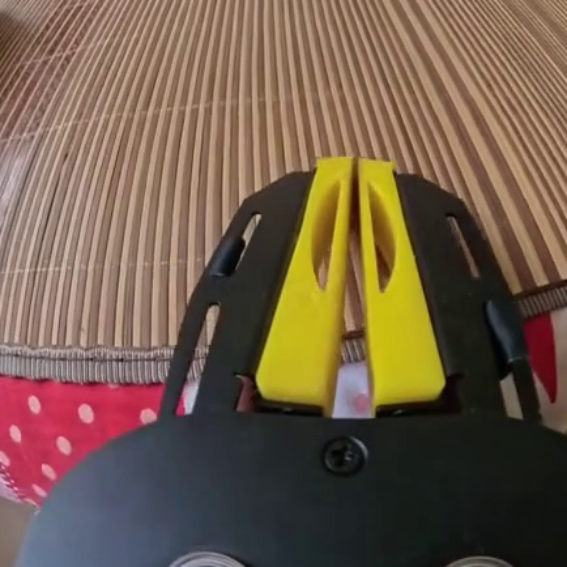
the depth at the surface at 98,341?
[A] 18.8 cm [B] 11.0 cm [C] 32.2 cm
A
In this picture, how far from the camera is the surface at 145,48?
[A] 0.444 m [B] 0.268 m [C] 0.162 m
B
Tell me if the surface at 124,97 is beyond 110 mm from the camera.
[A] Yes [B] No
A
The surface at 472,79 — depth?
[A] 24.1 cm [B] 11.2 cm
A
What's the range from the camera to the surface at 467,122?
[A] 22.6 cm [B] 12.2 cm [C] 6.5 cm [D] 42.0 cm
A
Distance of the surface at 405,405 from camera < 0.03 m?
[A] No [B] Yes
A
